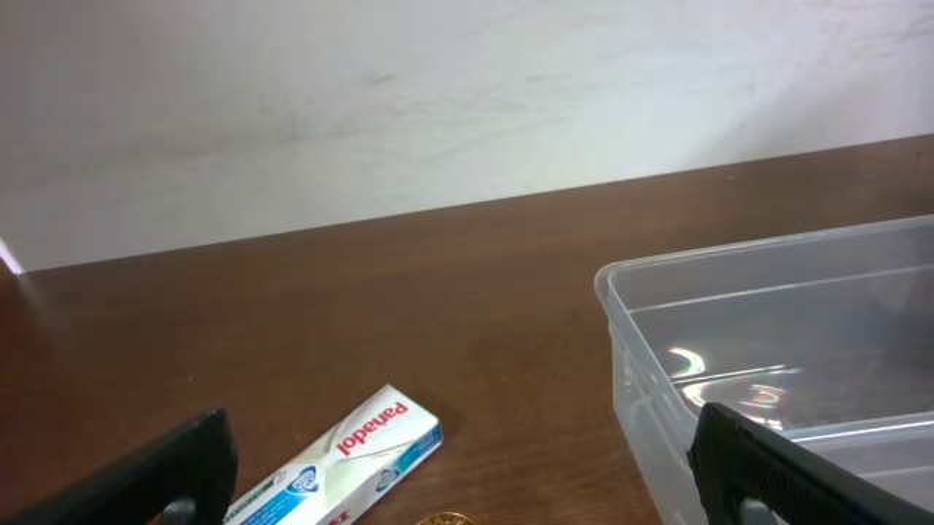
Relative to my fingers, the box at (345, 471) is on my left.
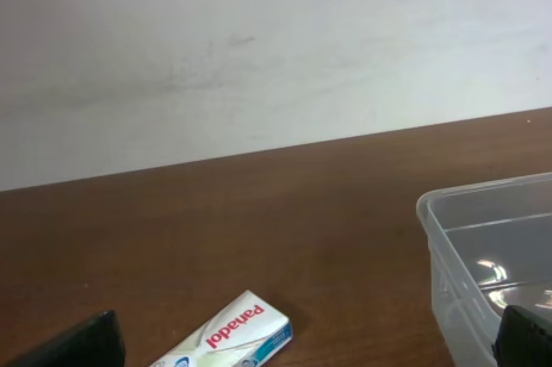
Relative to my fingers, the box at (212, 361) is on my left.
